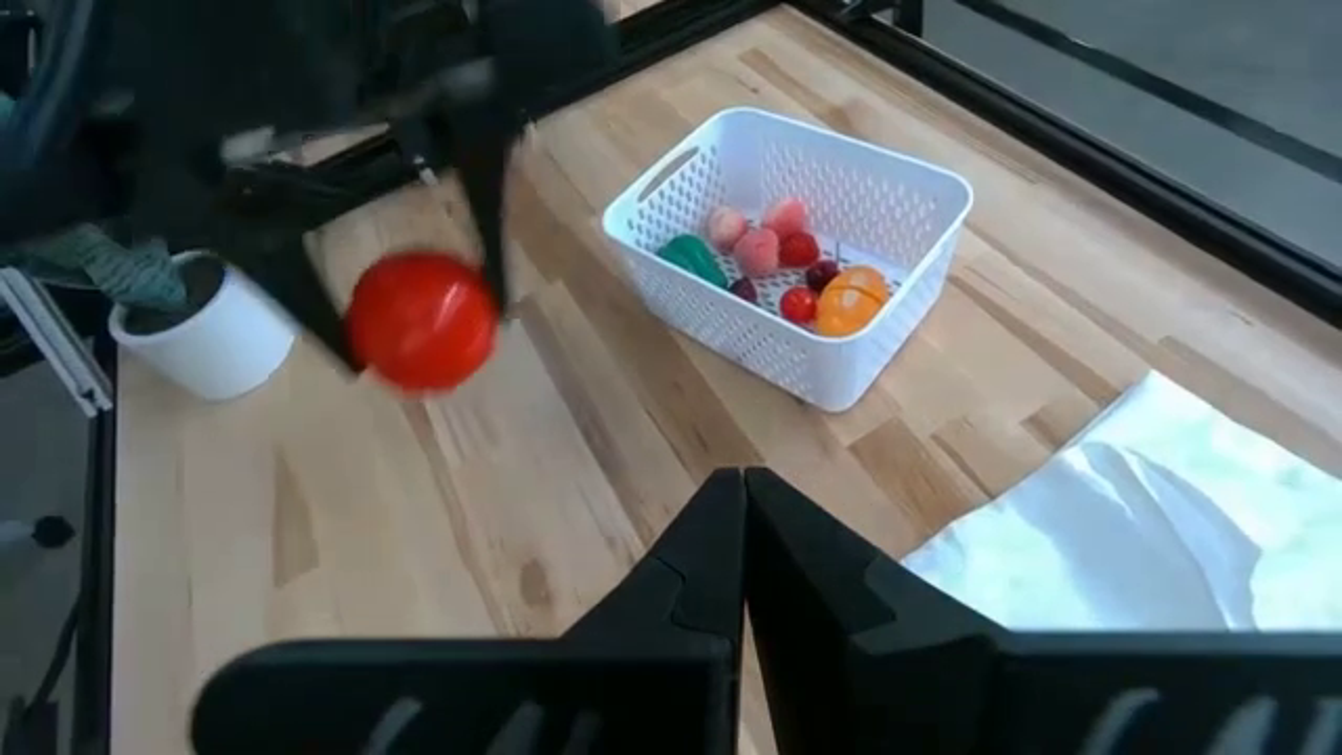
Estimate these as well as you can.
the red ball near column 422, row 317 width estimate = 2.0 in
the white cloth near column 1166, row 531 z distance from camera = 12.4 in
